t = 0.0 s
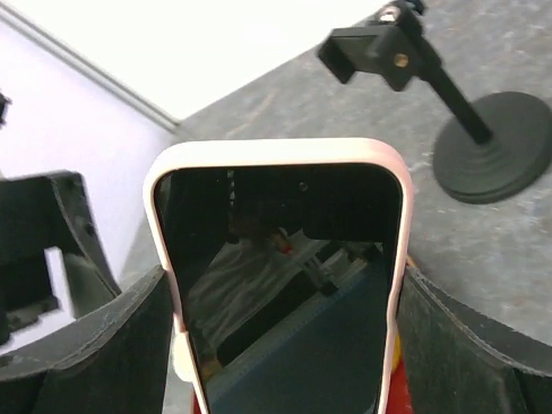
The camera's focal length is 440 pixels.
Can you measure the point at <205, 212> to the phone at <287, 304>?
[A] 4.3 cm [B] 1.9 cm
[A]
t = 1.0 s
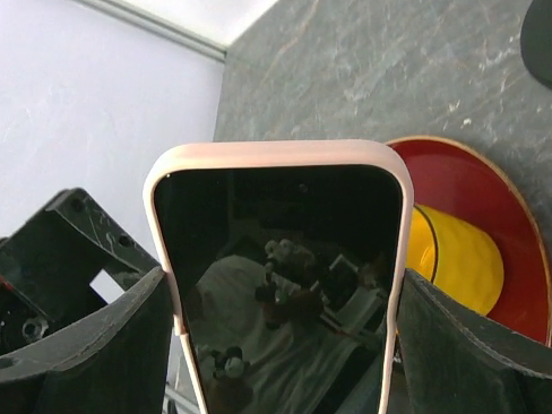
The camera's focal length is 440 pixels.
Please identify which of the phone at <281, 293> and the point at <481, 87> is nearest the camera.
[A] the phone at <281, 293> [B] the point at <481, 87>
[A]
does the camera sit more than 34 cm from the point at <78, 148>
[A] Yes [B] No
[A]
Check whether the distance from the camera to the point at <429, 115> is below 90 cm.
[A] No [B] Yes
[B]
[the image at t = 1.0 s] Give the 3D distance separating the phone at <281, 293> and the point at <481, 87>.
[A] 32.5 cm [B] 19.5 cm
[A]
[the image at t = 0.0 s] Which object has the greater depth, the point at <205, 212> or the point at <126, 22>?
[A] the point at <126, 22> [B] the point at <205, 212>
[A]
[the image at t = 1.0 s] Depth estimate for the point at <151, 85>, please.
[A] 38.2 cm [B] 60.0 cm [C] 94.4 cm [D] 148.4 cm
[C]
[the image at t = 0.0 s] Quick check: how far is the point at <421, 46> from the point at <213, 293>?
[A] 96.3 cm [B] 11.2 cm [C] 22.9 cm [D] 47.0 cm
[C]
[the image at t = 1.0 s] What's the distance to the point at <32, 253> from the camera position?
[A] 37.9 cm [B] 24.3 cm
[B]
